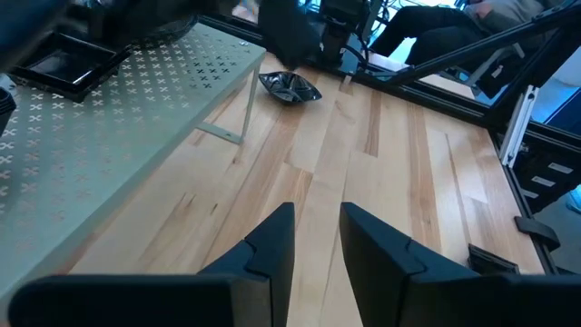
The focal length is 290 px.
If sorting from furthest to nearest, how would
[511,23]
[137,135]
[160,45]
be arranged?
[511,23] > [160,45] > [137,135]

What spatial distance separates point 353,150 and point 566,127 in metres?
2.970

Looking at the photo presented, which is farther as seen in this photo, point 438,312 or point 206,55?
point 206,55

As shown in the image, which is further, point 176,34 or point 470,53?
point 470,53

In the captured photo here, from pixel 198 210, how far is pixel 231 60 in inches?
6.26

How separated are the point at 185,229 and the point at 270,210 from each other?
9.3 centimetres

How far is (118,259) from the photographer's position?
0.863ft

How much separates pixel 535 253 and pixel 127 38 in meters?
0.523

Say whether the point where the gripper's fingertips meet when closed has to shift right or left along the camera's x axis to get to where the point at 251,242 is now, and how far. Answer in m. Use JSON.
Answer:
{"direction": "left", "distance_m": 0.020}

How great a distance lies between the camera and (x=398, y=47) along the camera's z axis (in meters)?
2.206

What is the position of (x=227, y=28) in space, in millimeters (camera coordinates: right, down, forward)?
(-134, -284, 603)

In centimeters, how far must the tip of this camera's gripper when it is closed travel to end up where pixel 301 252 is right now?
21.4

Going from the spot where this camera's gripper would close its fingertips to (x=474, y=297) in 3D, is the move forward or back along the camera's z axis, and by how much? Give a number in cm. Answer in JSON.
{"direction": "back", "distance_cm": 7.0}

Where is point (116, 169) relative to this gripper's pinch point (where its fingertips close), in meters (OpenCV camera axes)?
(-0.111, -0.017, 0.057)

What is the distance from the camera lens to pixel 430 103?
1.964 ft

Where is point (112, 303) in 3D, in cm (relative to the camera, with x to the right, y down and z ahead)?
(-2.2, 1.7, 3.6)

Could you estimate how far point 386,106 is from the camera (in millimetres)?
567

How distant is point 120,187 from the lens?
0.526 ft

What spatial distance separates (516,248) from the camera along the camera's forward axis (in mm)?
391

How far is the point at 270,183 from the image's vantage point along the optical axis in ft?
1.207

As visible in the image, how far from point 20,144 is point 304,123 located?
1.167 feet

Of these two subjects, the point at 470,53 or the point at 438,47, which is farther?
the point at 438,47

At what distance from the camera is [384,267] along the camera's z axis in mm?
68

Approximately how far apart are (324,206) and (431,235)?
142mm

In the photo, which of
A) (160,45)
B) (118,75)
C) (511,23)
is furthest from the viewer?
(511,23)

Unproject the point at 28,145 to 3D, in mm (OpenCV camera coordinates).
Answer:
(-148, -12, 163)

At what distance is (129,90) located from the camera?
0.217 meters
